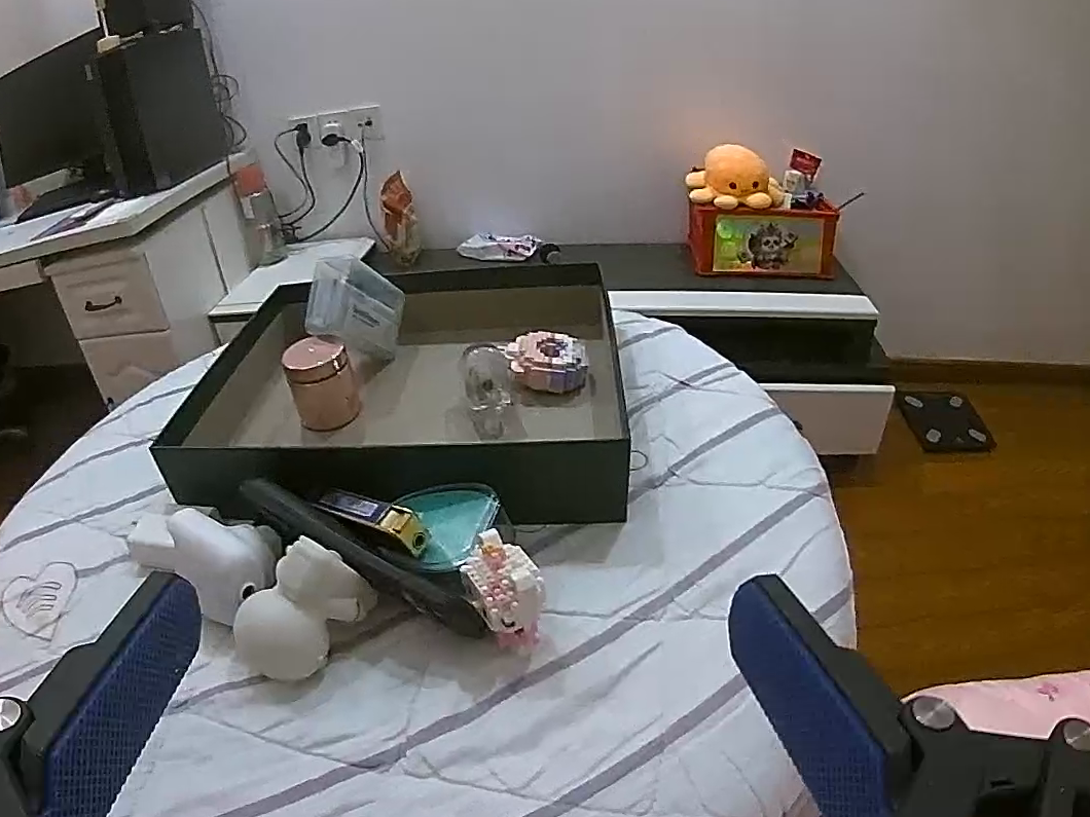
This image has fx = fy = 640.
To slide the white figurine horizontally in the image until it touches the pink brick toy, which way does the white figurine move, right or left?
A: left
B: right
B
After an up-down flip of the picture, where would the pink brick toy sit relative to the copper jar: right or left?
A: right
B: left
A
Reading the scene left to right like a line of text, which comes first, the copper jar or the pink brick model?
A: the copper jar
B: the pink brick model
A
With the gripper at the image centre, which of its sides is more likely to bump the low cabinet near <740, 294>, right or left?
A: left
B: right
B
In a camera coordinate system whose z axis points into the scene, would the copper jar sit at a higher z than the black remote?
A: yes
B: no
A
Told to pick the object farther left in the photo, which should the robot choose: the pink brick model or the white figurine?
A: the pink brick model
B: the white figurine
B
